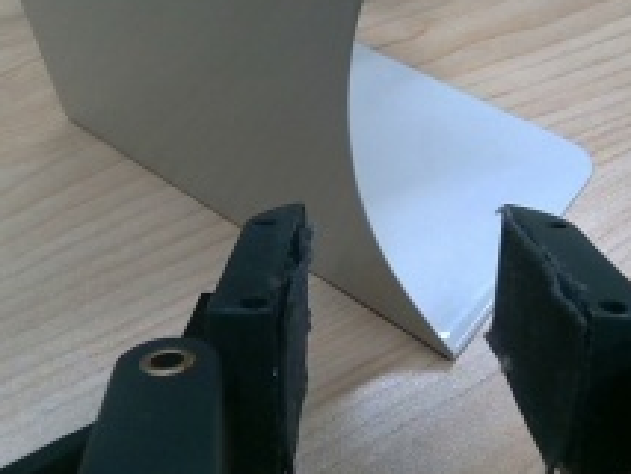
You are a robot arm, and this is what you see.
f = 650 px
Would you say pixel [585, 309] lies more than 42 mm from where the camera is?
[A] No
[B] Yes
B
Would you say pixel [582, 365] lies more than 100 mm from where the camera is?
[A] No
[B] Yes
A
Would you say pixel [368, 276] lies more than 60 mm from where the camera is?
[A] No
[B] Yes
B
